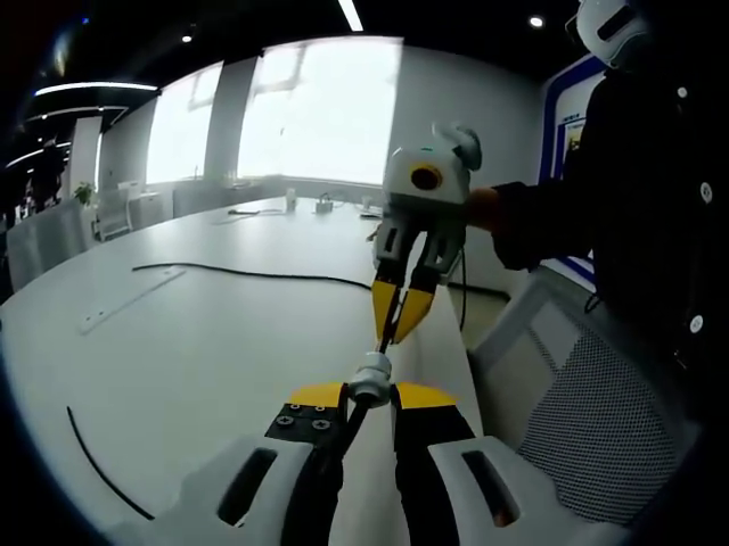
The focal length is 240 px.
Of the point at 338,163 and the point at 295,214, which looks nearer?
the point at 295,214

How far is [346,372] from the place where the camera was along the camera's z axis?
0.267 metres

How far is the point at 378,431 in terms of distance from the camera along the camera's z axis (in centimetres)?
19.5

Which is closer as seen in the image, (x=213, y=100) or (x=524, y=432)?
(x=524, y=432)

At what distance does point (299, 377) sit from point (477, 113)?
8.494 ft

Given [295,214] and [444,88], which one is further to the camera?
[444,88]

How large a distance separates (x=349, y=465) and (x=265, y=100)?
3.249 meters

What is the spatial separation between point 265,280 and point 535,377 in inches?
18.81

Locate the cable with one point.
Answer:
(382, 348)

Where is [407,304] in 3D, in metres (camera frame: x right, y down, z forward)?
(0.031, 0.024, 0.190)

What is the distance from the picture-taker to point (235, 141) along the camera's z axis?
7.617 feet

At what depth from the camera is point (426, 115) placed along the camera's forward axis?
1930 mm

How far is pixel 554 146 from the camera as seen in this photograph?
1.595m

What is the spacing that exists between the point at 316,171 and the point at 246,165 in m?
0.959

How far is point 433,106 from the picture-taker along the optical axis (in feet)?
6.160

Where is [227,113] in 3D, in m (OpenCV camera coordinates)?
(-1.823, -2.094, 2.186)

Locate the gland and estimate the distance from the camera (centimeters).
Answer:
(370, 377), 11.2 centimeters

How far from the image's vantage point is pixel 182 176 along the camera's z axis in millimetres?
2597

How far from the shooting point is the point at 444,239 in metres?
0.210
